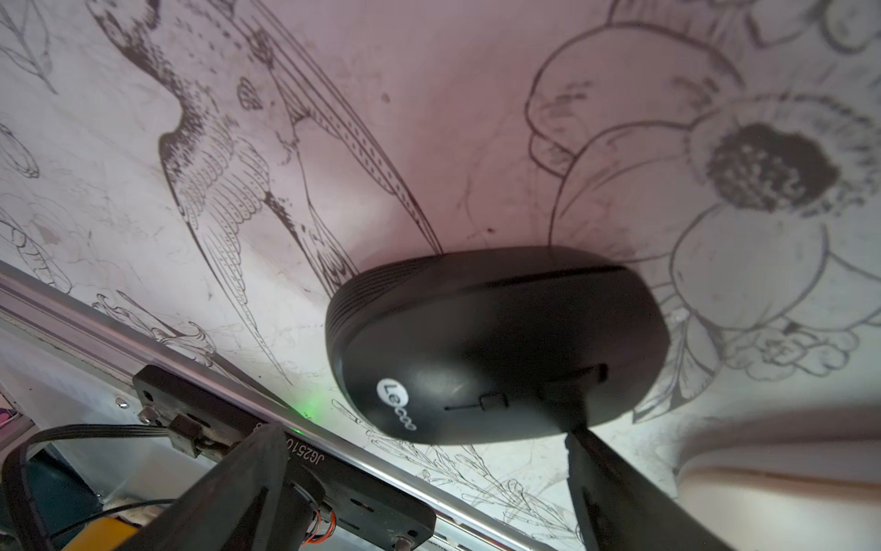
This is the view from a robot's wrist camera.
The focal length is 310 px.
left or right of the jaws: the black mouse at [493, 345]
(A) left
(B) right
B
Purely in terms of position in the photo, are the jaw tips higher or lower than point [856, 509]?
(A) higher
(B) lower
A
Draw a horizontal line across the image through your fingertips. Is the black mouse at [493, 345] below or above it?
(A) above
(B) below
A
